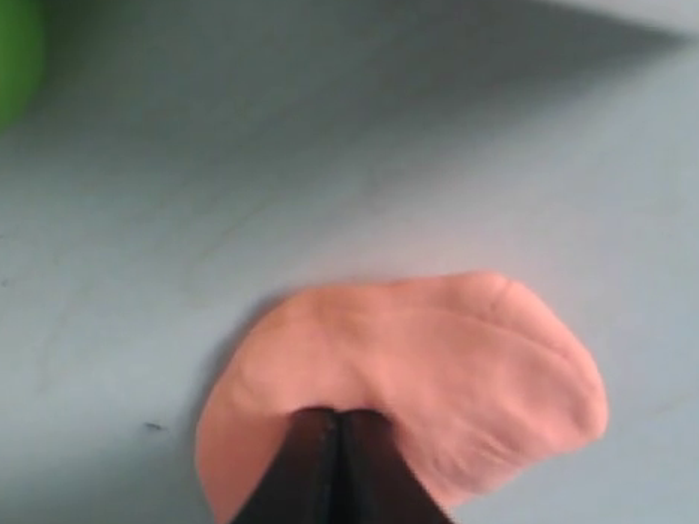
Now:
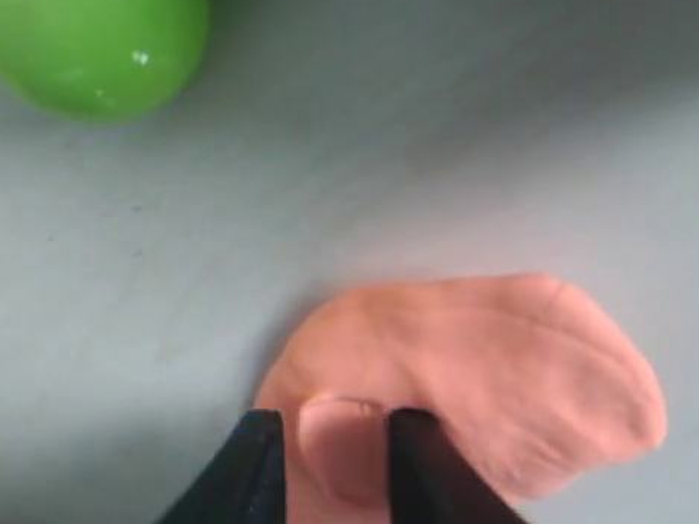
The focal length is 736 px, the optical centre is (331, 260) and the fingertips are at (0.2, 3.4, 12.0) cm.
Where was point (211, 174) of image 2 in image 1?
[75, 198]
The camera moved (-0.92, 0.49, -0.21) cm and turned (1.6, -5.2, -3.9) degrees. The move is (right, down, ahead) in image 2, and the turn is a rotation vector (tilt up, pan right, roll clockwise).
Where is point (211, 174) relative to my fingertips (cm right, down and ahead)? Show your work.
Same point in image 1: (75, 198)
Lens distortion: small
Corrected for the turn = (75, 198) rotated by (-1.6, 5.2, 3.9) degrees = (152, 205)
Parallax in x = 152 - 211 = -59 px
Pixels from centre = 152 - 331 = -179 px
Depth = (focal length * move right - pixels from centre * move ahead) / parallax = (736 * (-0.92) - (-179) * (-0.21)) / (-59) = (-677.12 - 37.59) / (-59) = -714.71 / (-59) = 12.1 cm
Right of the camera = (x - centre x) * depth / focal length = (211 - 331) * 12.1 / 736 = -2.0 cm
Down from the camera = (y - centre y) * depth / focal length = (174 - 260) * 12.1 / 736 = -1.4 cm
From the fingertips = (right, down, depth) - fingertips = (-2.0, -1.4, 12.1) - (0.2, 3.4, 12.0) = (-2.2, -4.8, 0.1) cm
Between the fingers? no
